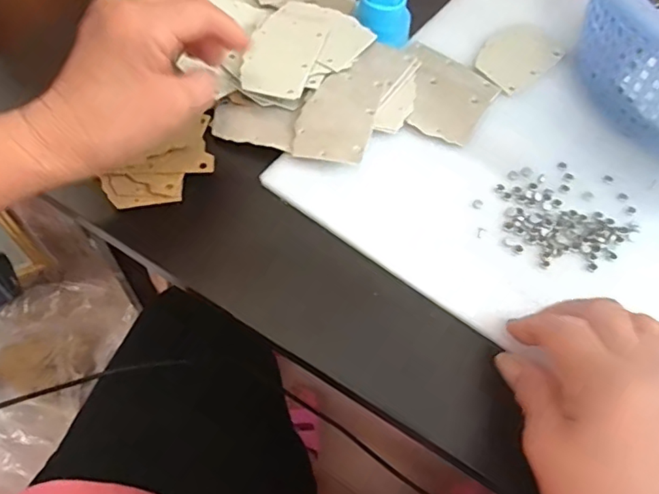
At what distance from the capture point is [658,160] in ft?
1.31

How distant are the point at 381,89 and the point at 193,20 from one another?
15.5 centimetres

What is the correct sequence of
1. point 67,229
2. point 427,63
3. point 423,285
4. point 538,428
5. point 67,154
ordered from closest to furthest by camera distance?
point 538,428 → point 67,154 → point 423,285 → point 427,63 → point 67,229

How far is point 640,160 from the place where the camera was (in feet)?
1.31

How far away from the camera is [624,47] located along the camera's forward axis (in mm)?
367

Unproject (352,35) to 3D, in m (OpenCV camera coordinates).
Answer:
(0.018, -0.169, 0.426)

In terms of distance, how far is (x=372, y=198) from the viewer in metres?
0.37

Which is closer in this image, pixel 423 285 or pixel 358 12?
pixel 423 285

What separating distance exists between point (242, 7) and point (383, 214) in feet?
0.74

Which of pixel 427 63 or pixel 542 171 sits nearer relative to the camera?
pixel 542 171

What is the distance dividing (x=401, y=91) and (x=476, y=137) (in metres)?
0.07

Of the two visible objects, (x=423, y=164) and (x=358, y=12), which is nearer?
(x=423, y=164)

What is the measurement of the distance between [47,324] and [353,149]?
931mm

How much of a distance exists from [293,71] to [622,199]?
0.842 feet

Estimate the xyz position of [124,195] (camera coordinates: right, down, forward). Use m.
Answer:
(-0.138, -0.035, 0.359)

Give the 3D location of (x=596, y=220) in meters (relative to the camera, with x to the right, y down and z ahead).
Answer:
(0.185, -0.018, 0.370)

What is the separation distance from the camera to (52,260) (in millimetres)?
1027

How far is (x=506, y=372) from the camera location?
29.6 cm

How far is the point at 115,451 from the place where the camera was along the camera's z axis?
1.761 ft

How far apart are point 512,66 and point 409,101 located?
0.352 ft

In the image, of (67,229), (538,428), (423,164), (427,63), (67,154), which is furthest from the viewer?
(67,229)

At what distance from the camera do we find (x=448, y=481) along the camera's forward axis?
35.68 inches

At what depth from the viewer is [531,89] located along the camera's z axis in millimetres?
434
